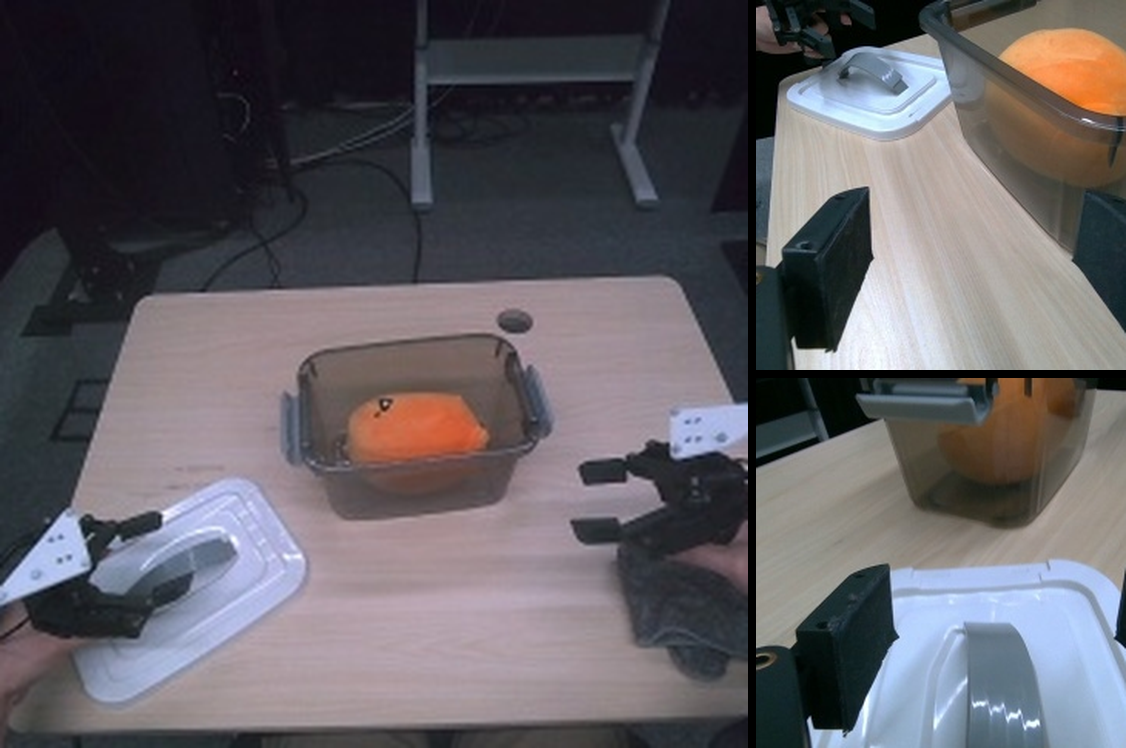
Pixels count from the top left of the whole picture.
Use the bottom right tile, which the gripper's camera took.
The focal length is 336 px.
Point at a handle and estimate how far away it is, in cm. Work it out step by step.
Location: (1000, 685)
Opposite edges: (968, 685), (1037, 685)
Span in pixels = 1037 - 968 = 69 px
Real span ≈ 2.5 cm
Depth = focal length × real span / span in pixels = 336 × 2.5 / 69 = 12.2 cm
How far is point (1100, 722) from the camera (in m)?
0.142
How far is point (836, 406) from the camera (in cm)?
232.4
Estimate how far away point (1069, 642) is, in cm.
17.5
